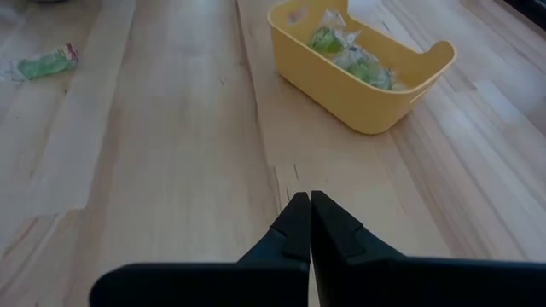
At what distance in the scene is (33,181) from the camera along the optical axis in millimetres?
214

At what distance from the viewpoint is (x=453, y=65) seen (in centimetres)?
31.1

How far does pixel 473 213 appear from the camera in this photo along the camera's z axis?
0.205 metres

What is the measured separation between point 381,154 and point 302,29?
0.157 meters

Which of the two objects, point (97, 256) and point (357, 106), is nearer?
point (97, 256)

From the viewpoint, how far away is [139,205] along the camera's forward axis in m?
0.204

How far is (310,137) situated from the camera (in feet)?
0.805

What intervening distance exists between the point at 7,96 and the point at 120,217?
196 millimetres

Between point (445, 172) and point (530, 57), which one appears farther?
point (530, 57)

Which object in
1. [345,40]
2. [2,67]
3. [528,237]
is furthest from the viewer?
[2,67]

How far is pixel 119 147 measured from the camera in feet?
0.771

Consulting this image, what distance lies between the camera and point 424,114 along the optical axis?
0.264 meters

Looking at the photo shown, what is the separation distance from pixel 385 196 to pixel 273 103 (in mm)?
132

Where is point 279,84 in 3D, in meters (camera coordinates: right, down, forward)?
(0.004, -0.073, 0.286)

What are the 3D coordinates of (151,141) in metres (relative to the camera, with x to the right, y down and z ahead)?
(-0.107, -0.013, 0.240)

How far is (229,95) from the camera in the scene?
275mm

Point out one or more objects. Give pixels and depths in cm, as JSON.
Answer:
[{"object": "yellow bin", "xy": [359, 101], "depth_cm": 21.9}]

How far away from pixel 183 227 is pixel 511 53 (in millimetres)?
408
